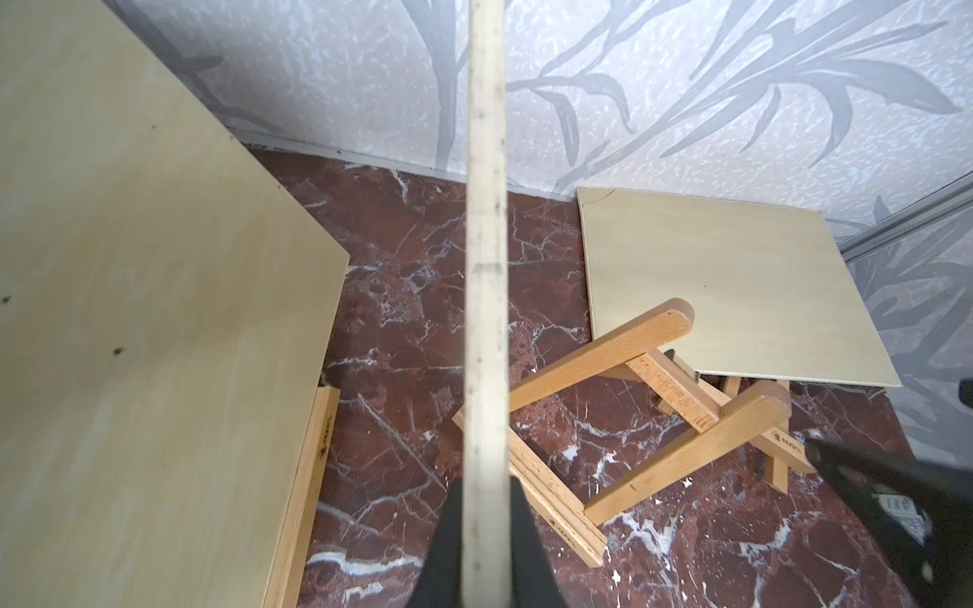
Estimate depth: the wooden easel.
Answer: 0.215 m.
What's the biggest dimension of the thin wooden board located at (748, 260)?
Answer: 0.452 m.
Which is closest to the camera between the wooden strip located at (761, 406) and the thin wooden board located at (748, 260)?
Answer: The wooden strip.
